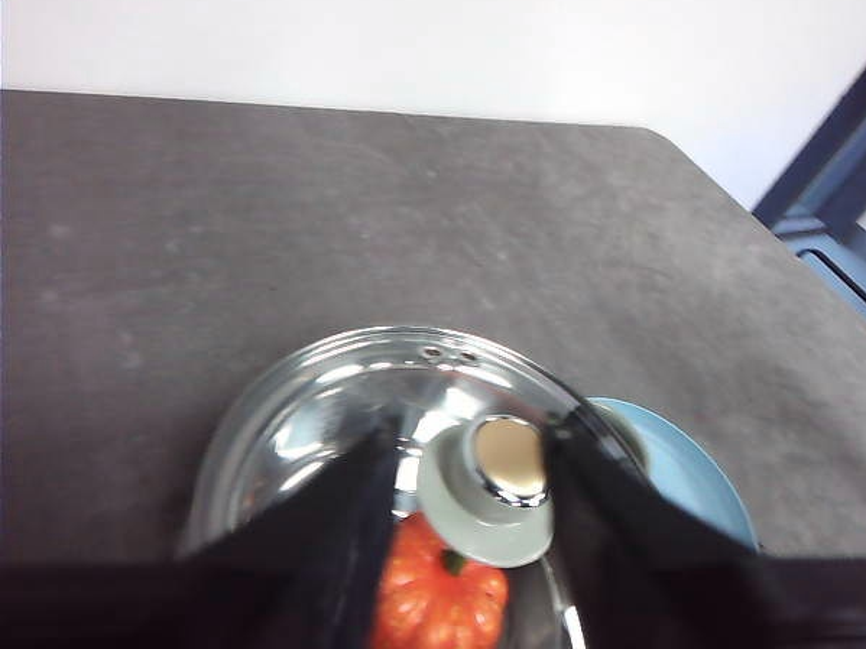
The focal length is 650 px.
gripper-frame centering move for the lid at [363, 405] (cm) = left by 6.5 and down by 12.1
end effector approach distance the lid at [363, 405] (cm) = 22.8
